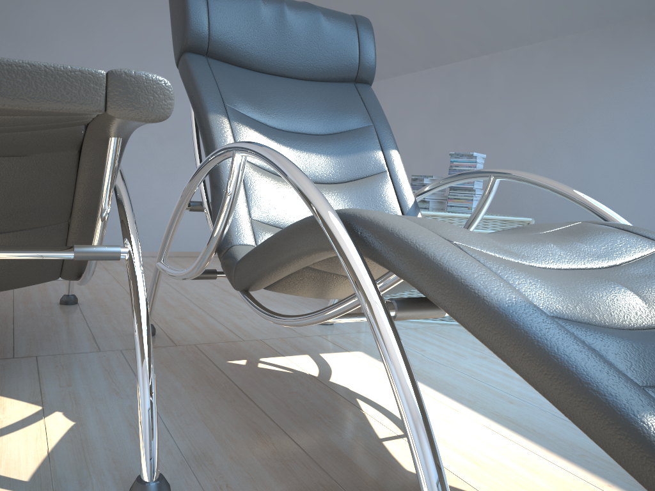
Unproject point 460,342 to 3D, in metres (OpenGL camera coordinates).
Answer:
(0.54, -0.39, -2.29)

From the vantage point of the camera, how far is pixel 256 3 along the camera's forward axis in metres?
1.90

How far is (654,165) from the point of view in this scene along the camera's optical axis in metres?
2.67

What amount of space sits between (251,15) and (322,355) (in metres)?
1.18

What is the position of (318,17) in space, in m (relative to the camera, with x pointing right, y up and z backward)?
(-0.03, 0.81, -2.01)

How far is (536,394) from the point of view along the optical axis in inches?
68.0

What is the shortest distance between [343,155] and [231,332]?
84 centimetres

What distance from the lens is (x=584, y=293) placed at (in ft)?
2.64

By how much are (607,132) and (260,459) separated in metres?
2.52

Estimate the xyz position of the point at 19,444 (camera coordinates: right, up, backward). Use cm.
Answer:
(-65, -42, -120)

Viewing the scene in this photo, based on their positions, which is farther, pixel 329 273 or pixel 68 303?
pixel 68 303

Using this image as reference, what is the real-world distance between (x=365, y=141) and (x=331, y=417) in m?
0.91

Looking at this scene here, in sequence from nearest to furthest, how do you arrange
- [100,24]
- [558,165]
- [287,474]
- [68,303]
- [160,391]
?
[287,474]
[160,391]
[68,303]
[558,165]
[100,24]

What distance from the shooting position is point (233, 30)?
184cm

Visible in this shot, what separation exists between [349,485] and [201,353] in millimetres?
933

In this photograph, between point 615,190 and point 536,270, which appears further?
point 615,190

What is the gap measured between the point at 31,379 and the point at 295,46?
134 cm

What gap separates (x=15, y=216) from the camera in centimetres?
123

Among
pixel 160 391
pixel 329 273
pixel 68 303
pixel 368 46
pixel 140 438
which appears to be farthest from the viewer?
pixel 68 303

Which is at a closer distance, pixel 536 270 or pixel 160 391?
pixel 536 270

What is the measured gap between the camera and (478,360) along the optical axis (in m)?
2.06

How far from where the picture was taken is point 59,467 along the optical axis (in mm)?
1116

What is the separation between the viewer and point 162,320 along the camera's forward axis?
233 centimetres
